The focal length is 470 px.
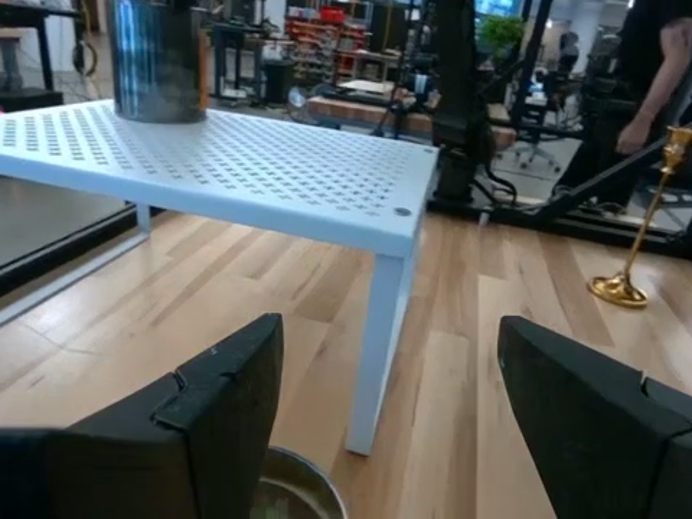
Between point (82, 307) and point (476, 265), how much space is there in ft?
1.39

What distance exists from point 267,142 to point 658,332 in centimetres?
42.4

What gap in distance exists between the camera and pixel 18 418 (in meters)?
0.30

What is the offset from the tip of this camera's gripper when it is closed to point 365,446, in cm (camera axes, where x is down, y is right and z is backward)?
(9.8, 0.1, -18.4)

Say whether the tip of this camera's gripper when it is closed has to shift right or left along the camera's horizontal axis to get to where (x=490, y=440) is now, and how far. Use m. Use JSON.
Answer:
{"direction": "right", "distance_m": 0.088}

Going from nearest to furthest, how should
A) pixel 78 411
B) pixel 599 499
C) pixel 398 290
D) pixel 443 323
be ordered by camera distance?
1. pixel 599 499
2. pixel 398 290
3. pixel 78 411
4. pixel 443 323

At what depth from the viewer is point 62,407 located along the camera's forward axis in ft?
1.01

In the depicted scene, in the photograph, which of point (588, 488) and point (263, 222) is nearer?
point (588, 488)

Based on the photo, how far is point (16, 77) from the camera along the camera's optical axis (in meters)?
3.19

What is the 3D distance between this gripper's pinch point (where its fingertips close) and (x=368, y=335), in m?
0.15

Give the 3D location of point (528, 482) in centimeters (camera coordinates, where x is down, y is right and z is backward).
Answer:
(13.9, 11.4, -28.7)

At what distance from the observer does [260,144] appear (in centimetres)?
35.6

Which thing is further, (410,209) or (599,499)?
(410,209)

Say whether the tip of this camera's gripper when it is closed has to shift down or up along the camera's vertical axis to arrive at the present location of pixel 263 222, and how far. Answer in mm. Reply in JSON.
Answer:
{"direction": "up", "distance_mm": 39}

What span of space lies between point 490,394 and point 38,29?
4.17 metres

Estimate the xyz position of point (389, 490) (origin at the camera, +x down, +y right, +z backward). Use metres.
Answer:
(0.137, 0.026, -0.274)

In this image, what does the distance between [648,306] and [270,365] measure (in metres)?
0.55

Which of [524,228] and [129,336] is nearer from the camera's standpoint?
[129,336]

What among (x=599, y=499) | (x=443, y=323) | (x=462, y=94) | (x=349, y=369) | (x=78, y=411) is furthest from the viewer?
(x=462, y=94)

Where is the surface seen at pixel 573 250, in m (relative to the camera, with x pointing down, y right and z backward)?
(-0.013, 0.323, -0.657)

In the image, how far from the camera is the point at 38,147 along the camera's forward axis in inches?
11.33

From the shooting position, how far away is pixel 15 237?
87.72 inches

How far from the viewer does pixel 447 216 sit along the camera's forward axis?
0.72m

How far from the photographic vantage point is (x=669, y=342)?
0.45 metres

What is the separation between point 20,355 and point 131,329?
3.10 inches

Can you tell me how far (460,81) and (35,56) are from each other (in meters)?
3.85

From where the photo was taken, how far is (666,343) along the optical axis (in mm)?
445
